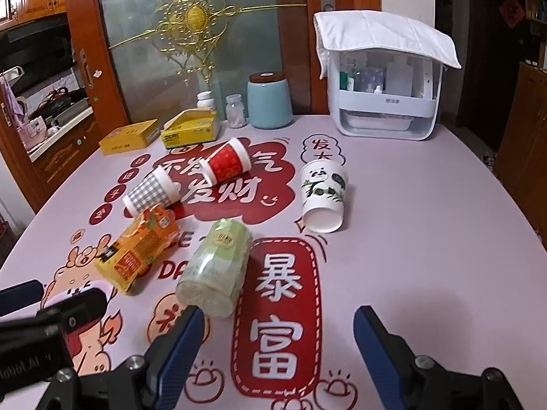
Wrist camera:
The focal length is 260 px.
Q1. How far should the white towel located at (341,30) move left/right, up/down and forward/back, in the camera's frame, to reach where the teal canister located at (269,105) is? (in millimetres) A rough figure will do.
A1. left by 141, down by 80, forward by 196

Q2. Down or up in the picture: which way must the cup go to end up at the teal canister?
A2. up

Q3. Is the teal canister supposed to come closer to the camera or go farther from the camera to get to the cup?
A3. closer

Q4. With the gripper fingers opening to 38 millimeters, is the cup narrow enough to fit between them?
A4. no

